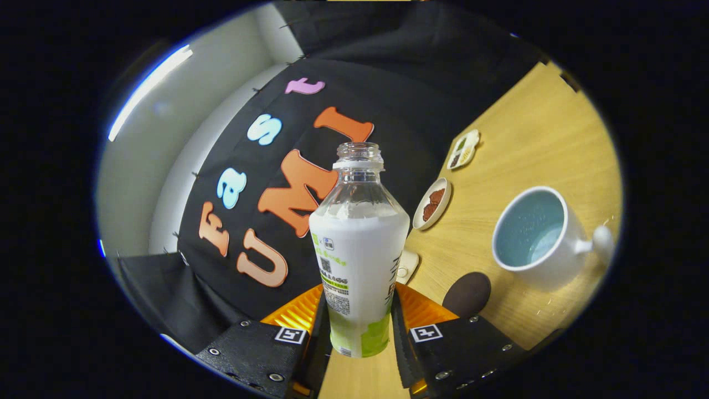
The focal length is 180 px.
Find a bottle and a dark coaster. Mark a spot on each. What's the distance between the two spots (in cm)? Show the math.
Bottle: at (360, 219), depth ≈ 8.2 cm
Dark coaster: at (466, 298), depth ≈ 18.7 cm
Gap in the image plane ≈ 20.1 cm
Depth gap = 18.7 - 8.2 = 10.5 cm
Distance = √(gap in the image plane² + depth gap²) = √(20.1² + 10.5²) = 22.7 cm
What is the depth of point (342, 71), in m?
0.84
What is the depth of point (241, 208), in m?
0.74
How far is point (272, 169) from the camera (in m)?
0.74
